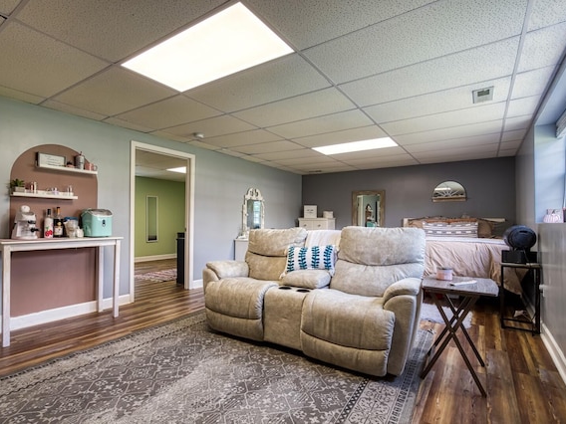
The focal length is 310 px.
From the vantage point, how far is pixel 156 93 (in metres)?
2.84

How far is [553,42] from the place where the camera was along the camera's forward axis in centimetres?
205

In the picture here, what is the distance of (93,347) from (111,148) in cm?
236

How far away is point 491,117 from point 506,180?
9.45 feet

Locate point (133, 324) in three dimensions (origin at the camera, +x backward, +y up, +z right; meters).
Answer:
(-3.16, -1.17, -1.56)

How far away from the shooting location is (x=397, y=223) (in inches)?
269

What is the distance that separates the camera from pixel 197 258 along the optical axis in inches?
195

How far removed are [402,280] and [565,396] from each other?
113 centimetres

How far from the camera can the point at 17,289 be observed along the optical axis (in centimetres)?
300

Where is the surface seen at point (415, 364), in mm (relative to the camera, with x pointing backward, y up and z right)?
(-2410, -1162, 1000)

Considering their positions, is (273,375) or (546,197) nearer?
(273,375)

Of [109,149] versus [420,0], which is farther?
[109,149]

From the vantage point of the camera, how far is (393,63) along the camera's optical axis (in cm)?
233

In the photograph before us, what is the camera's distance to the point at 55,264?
3.29 metres

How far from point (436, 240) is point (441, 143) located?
1.45 metres

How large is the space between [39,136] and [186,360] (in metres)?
2.78

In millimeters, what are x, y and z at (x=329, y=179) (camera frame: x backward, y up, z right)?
(-7622, 791, 1117)

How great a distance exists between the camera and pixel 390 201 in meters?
6.86

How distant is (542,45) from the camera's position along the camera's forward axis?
82.3 inches

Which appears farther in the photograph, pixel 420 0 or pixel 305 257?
pixel 305 257

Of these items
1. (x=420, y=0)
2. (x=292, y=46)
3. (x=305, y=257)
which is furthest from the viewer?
(x=305, y=257)

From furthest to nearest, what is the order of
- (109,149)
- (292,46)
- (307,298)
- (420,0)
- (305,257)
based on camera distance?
(109,149) → (305,257) → (307,298) → (292,46) → (420,0)

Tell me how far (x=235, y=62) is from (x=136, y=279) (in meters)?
4.62
